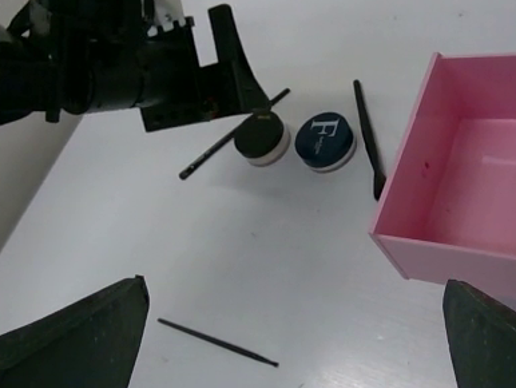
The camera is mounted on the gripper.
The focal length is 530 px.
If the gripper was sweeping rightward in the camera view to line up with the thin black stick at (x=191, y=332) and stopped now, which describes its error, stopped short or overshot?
overshot

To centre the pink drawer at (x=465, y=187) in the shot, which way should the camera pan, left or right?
right

